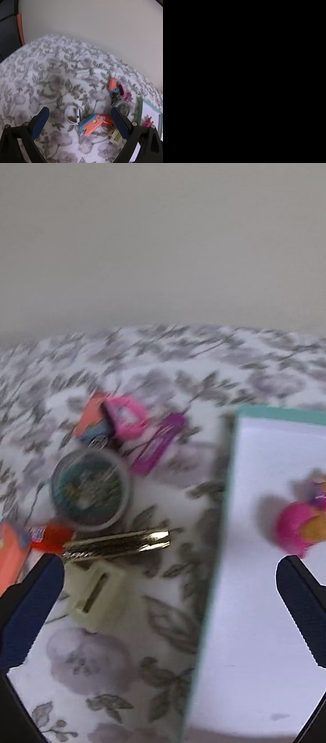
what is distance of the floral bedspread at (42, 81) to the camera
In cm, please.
27.7 cm
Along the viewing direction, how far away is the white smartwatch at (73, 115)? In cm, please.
22.2 cm
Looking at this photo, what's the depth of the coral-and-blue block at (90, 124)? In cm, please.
18.7 cm
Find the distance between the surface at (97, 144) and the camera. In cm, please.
17.4 cm
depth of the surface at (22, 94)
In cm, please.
23.0 cm
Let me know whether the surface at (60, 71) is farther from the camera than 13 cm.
yes
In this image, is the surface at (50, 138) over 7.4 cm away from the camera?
yes
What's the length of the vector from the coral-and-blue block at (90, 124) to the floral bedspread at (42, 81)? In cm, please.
23.4 cm
